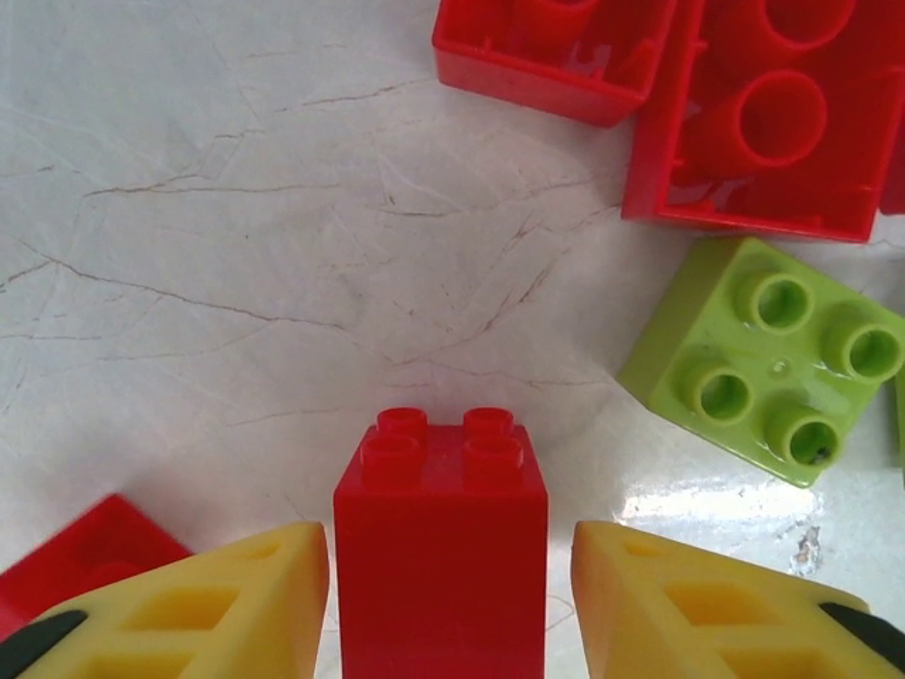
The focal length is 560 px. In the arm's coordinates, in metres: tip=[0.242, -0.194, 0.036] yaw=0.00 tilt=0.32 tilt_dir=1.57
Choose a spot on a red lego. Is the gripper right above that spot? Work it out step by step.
Red lego: at (439, 505)
Spot straight below the gripper: (449, 551)
Gap right in the picture ≈ -0.001 m
Gap up in the picture ≈ 0.014 m
Picture right, in the arm's axes = (cos(yaw), sin(yaw)) = (cos(0.00), sin(0.00)) = (1.000, 0.000)
Picture up, in the arm's axes = (-sin(yaw), cos(yaw)) = (0.000, 1.000)
Move = gap right × picture right + gap up × picture up = -0.001 × (1.000, 0.000) + 0.014 × (0.000, 1.000) = (-0.001, 0.014) m
Goal = tip + move = (0.242, -0.194) + (-0.001, 0.014) = (0.241, -0.180) m
Distance to move = √((-0.001)² + 0.014²) = 0.014 m
Lined up (within 0.02 m)? 0.014 < 0.02, so yes
